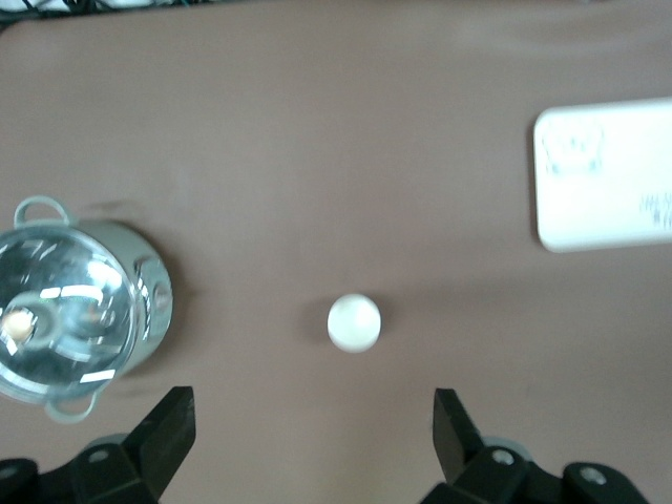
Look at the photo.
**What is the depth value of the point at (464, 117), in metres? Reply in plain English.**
The estimated depth of the point at (464, 117) from the camera is 0.657 m.

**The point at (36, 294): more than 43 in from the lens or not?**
No

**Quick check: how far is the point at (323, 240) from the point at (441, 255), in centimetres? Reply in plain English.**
The distance of the point at (323, 240) from the point at (441, 255) is about 19.7 cm.

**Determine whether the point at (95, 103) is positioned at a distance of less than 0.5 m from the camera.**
No

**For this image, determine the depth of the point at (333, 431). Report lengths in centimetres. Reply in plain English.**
Relative to the camera, the point at (333, 431) sits at a depth of 70.0 cm.

